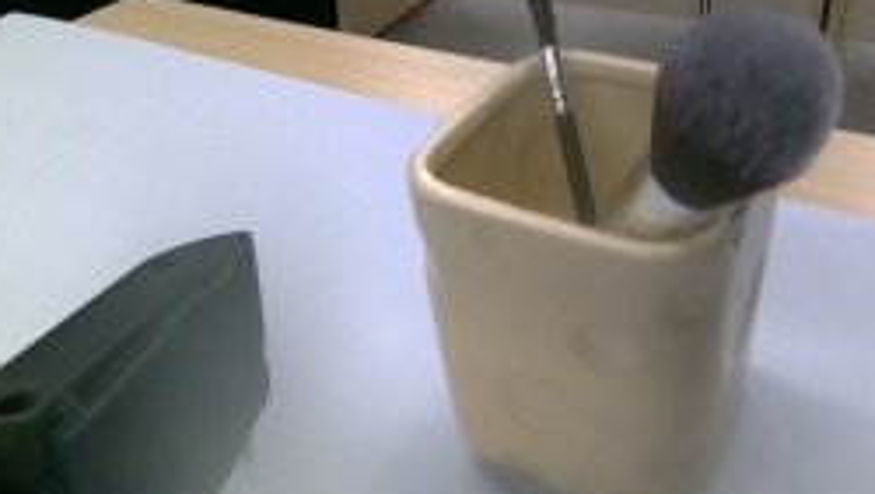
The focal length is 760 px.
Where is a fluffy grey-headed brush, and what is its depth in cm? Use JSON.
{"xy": [743, 110], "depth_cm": 13.1}
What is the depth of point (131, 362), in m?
0.065
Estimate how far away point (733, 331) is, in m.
0.202
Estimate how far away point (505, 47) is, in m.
1.839
